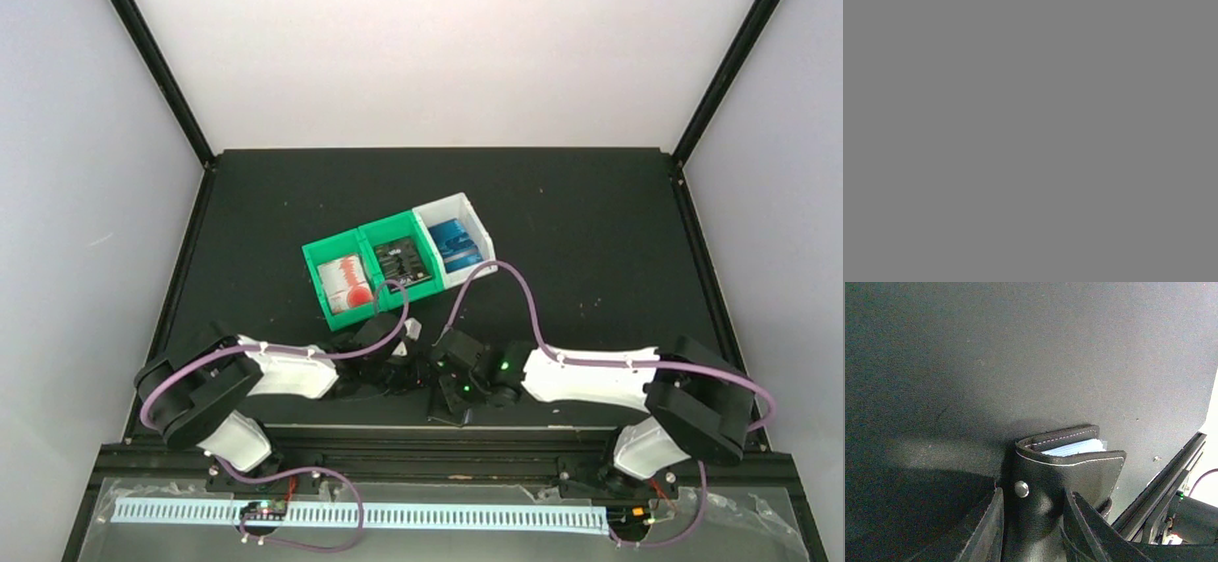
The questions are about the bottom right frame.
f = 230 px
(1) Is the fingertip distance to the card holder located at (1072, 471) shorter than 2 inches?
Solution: Yes.
